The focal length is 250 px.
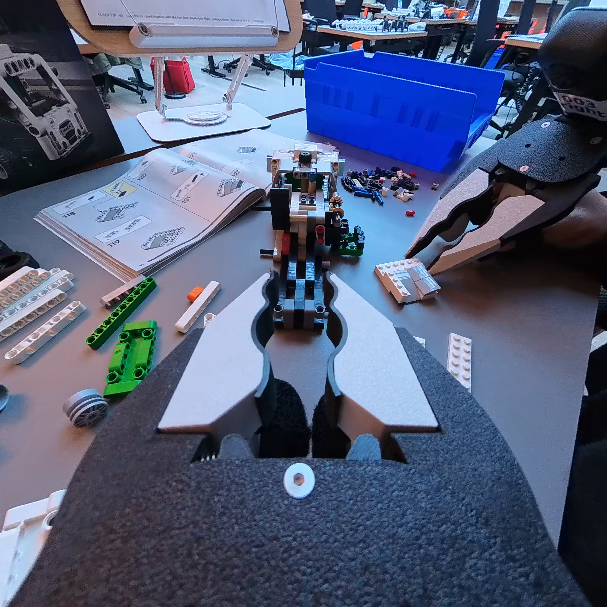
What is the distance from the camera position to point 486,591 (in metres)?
0.04

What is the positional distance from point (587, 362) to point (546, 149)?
0.579 feet

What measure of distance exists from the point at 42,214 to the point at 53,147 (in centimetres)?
11.2

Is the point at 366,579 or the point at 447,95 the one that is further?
the point at 447,95

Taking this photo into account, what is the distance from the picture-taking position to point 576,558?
0.432ft

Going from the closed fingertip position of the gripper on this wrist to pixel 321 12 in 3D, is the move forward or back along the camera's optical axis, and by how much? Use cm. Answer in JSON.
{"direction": "forward", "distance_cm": 268.9}

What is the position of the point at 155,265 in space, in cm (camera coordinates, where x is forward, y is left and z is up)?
(24.0, 14.0, 3.6)

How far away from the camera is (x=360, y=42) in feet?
8.95

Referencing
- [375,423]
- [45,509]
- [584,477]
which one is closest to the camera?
[375,423]

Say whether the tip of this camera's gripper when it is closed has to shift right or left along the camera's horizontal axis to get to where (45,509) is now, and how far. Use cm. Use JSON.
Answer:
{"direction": "left", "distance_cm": 12.8}

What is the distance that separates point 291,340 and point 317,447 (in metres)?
0.08

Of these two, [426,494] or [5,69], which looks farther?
[5,69]

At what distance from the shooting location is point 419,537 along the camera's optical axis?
1.68 inches

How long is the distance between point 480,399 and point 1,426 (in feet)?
1.01

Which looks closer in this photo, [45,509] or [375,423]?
[375,423]

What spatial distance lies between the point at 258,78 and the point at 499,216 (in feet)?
16.02

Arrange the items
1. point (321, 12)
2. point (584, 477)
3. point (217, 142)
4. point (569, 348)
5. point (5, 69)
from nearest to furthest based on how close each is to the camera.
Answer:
point (584, 477), point (569, 348), point (5, 69), point (217, 142), point (321, 12)

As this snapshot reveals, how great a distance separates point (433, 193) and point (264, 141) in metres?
0.30

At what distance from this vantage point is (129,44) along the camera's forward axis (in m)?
0.32

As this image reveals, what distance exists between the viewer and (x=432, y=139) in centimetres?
38.3

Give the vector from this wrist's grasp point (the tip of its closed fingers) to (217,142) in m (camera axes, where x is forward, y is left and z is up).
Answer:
(0.264, 0.141, 0.249)

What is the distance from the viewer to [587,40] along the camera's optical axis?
0.14 meters

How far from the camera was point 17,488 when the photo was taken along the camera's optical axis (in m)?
0.14

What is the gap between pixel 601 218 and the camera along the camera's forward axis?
0.23 meters

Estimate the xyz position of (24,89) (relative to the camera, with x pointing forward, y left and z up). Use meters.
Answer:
(0.286, 0.313, 0.240)

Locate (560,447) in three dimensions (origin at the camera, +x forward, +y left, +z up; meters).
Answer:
(0.162, -0.164, -0.092)

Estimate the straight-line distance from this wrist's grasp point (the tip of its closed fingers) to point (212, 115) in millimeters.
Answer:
518
